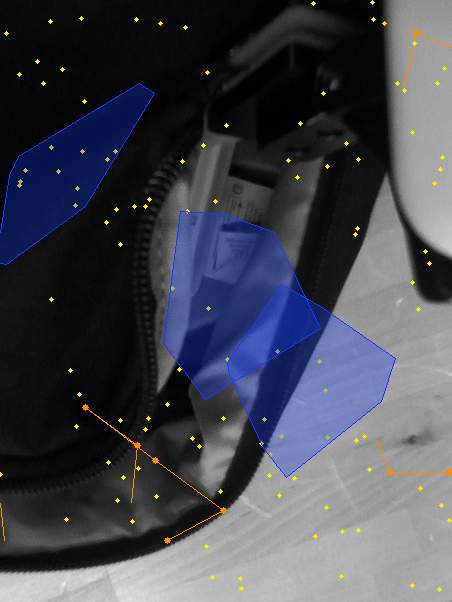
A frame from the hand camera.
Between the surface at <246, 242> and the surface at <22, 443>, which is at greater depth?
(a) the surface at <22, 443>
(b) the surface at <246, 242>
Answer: b
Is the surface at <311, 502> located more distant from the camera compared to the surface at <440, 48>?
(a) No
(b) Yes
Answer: b
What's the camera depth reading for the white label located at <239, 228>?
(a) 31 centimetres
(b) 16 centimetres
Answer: a
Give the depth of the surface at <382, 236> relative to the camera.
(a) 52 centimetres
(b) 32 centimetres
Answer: b
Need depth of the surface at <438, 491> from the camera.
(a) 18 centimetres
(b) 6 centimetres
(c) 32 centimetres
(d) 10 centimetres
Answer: c
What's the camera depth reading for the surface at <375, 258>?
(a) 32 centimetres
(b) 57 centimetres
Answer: a
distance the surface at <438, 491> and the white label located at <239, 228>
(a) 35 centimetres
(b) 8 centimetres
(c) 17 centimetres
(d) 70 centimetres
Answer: c
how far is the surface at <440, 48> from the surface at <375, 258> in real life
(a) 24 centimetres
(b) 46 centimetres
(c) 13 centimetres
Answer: a
